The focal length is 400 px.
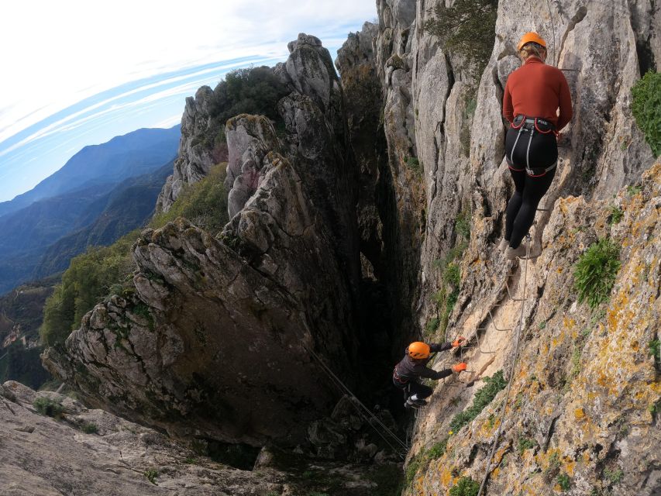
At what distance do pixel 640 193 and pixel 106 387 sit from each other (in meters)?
20.7

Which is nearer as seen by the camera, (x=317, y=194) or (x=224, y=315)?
(x=224, y=315)

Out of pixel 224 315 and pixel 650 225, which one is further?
pixel 224 315

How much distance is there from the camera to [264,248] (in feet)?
61.4

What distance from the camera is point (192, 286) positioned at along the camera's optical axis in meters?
17.4

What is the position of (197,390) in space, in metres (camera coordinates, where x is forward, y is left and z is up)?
(18.94, 6.30, -6.75)

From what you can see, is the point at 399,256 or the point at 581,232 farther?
the point at 399,256

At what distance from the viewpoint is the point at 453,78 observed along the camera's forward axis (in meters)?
16.1

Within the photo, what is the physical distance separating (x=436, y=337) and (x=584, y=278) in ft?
30.4

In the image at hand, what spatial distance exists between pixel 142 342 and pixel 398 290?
15757 millimetres

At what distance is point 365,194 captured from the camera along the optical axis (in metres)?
38.8

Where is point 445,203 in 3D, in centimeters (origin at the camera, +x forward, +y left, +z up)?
(1625, -468, 181)

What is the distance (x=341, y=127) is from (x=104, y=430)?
28796 mm

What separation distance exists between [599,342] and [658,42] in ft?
19.2

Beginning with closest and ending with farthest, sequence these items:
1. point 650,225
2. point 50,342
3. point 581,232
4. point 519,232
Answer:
point 650,225 → point 581,232 → point 519,232 → point 50,342

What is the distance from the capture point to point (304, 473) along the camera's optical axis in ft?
54.8

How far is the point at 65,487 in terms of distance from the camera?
28.6 feet

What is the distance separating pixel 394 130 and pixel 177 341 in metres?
15.9

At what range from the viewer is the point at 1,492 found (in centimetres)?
704

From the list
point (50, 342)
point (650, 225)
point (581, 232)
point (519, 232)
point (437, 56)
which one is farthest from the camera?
point (50, 342)

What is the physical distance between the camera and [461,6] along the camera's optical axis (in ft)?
51.2

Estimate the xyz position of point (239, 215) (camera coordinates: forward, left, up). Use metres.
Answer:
(18.69, 4.23, 1.53)

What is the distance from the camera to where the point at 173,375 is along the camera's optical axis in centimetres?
1838
